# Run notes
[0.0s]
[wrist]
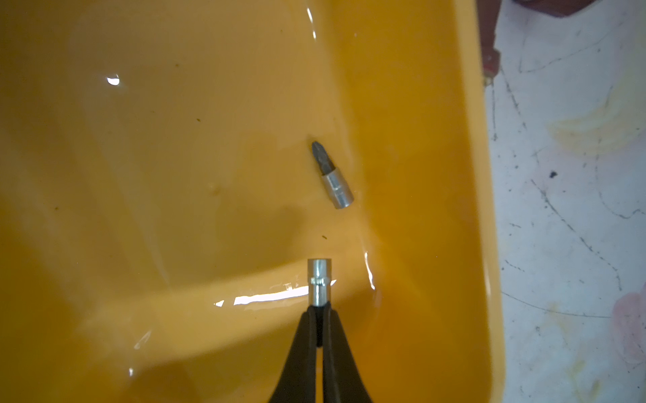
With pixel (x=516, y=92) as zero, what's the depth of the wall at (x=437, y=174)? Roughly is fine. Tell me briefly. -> Estimated -66 mm.
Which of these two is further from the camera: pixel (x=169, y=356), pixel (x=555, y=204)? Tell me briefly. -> Probably pixel (x=555, y=204).
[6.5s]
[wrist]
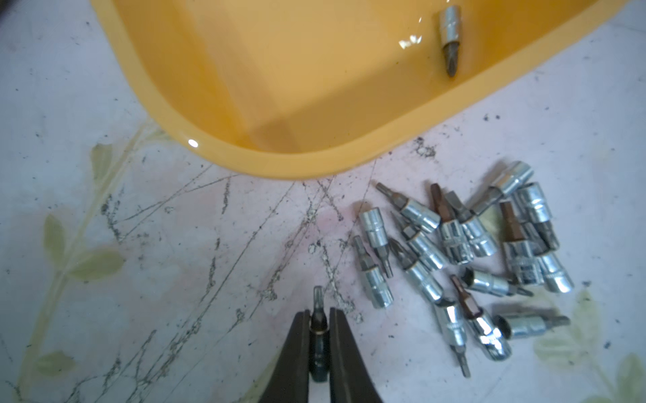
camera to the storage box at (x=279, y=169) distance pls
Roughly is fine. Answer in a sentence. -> It's about 57 mm away.
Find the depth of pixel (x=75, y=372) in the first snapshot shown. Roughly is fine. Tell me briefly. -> Maybe 93 mm.
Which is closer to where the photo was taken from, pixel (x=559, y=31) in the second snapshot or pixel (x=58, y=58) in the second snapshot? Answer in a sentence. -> The closer one is pixel (x=559, y=31) in the second snapshot.
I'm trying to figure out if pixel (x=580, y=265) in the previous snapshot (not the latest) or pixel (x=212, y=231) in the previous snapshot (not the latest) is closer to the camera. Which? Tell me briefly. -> Looks like pixel (x=212, y=231) in the previous snapshot (not the latest).
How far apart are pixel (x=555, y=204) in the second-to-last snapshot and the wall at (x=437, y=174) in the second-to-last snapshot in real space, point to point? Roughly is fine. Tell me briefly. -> About 159 mm, straight-line.
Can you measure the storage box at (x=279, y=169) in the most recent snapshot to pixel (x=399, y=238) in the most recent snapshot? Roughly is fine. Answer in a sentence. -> That's roughly 86 mm.
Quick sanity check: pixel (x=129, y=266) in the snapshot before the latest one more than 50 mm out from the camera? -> Yes.
